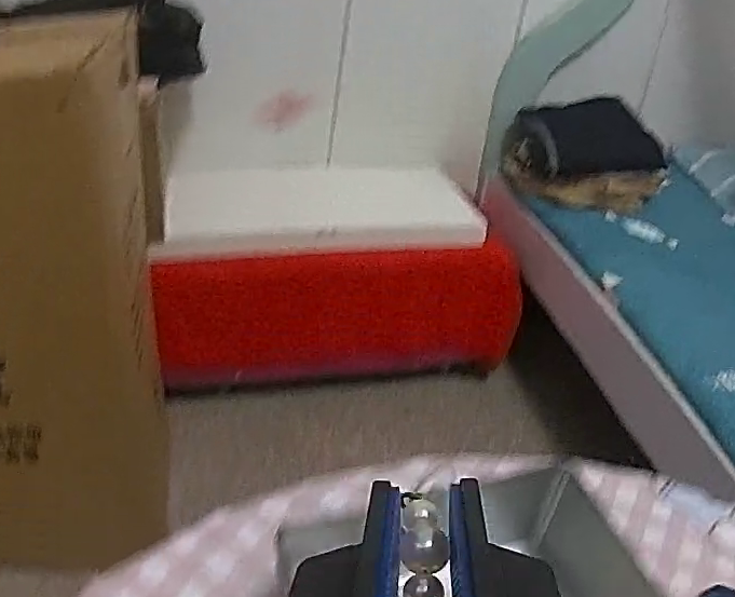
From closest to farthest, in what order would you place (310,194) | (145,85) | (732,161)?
(145,85), (310,194), (732,161)

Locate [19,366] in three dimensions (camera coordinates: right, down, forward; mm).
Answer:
(-469, 85, 807)

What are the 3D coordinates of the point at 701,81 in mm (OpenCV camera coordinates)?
(907, -616, 1615)

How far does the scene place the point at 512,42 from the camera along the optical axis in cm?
147.6

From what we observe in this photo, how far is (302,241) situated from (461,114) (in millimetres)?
554

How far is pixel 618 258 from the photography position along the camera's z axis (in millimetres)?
1239

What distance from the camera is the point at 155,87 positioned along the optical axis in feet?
3.58

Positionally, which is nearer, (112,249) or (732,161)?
(112,249)

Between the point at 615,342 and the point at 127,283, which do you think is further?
the point at 615,342

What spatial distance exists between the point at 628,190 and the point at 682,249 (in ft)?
0.64

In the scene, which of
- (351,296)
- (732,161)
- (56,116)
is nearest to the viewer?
(56,116)

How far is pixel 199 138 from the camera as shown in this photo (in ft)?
4.75

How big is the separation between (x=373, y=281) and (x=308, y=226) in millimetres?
169

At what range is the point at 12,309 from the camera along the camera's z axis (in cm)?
75.7

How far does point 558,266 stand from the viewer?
130.7cm

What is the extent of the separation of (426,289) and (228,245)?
1.344 feet

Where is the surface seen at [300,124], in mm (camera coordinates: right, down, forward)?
(-157, -398, 1492)

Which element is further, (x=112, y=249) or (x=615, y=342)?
(x=615, y=342)

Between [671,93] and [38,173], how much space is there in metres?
1.58

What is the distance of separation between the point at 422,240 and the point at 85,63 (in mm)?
837

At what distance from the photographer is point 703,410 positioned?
2.963ft

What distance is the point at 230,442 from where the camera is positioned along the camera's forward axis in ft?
4.38

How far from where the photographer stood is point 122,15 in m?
0.85
